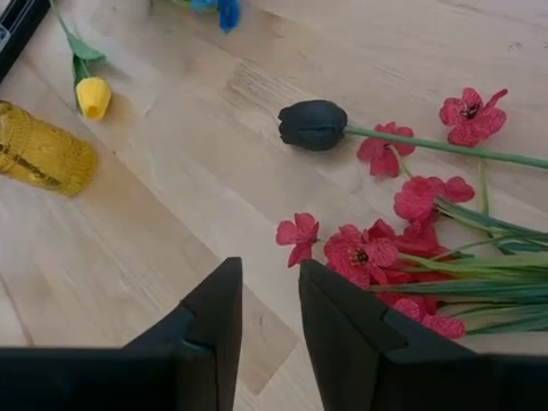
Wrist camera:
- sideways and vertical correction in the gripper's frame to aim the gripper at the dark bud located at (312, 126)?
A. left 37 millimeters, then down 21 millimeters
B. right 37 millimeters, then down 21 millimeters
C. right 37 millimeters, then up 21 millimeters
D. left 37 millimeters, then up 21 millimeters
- C.
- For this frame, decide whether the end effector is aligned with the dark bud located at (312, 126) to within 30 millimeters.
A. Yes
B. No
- B.
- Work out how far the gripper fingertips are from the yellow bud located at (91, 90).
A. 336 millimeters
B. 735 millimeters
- A.
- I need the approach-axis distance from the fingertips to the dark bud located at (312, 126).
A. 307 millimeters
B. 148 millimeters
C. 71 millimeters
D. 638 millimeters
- B.
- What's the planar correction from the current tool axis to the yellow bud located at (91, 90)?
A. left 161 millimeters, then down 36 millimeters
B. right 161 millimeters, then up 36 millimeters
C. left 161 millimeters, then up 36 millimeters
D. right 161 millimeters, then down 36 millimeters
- C.
